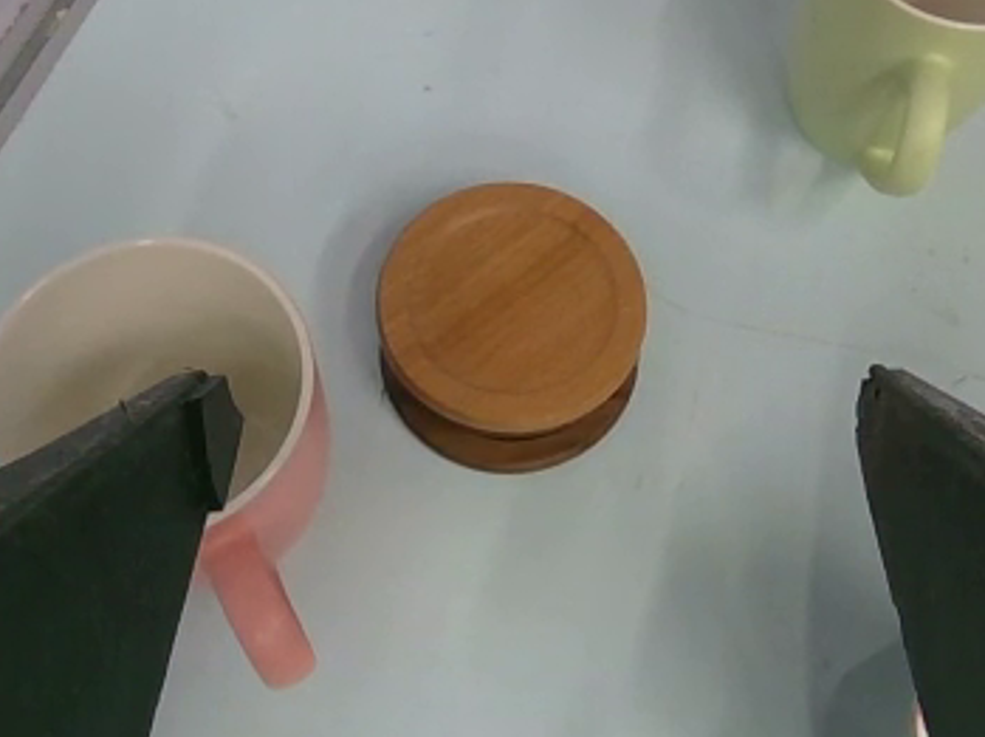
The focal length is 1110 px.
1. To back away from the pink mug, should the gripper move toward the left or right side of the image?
Right
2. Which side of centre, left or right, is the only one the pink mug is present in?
Left
